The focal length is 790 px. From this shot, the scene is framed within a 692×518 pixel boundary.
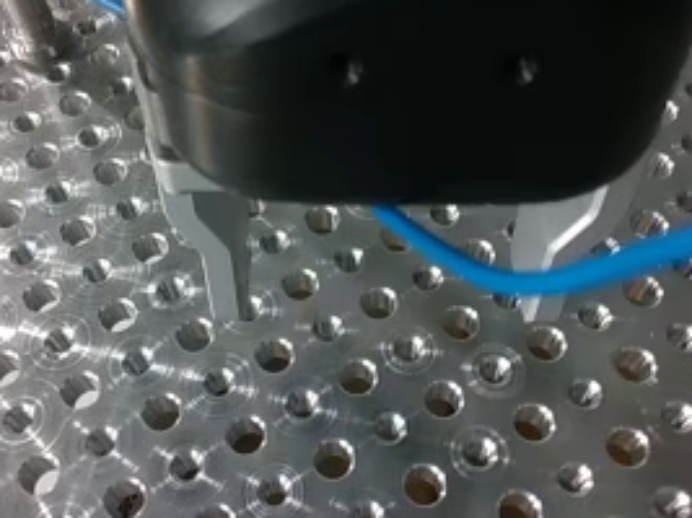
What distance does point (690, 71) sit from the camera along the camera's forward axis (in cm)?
23.1

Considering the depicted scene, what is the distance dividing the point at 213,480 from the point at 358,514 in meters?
0.032

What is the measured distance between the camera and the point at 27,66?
0.766 ft

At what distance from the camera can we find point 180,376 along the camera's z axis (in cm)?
18.1

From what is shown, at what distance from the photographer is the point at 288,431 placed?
0.572 ft

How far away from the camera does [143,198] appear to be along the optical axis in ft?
0.682

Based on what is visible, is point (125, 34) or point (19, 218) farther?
point (125, 34)

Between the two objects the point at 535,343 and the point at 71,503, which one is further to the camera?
the point at 535,343

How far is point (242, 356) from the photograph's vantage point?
184mm

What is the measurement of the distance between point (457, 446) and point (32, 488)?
92 mm

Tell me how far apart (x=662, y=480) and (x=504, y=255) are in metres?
0.062

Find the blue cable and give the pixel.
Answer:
[677, 244]

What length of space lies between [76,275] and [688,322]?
0.487 ft

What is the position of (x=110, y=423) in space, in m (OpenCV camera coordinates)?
(-0.053, 0.037, 0.175)

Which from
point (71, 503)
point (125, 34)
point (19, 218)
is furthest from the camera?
point (125, 34)

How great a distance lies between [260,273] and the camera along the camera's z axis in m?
0.196

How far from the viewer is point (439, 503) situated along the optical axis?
0.543 feet

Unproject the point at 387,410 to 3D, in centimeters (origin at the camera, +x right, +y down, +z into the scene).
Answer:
(0.9, 3.4, 17.7)
